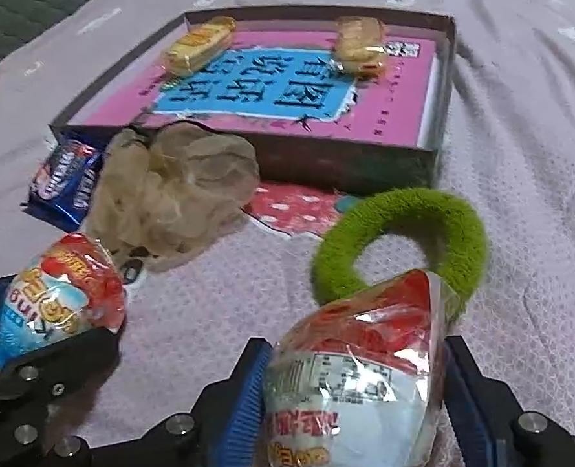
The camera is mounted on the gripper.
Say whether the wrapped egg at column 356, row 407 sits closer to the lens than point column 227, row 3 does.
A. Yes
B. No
A
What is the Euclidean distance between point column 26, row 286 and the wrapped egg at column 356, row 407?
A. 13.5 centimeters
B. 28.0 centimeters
A
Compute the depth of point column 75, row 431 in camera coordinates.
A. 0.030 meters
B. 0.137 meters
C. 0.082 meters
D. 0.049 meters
B
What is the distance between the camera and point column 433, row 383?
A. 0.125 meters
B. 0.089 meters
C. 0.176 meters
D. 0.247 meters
B
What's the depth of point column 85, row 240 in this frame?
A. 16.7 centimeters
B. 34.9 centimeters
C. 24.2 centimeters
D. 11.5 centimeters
A
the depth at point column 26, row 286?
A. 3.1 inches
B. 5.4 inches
B
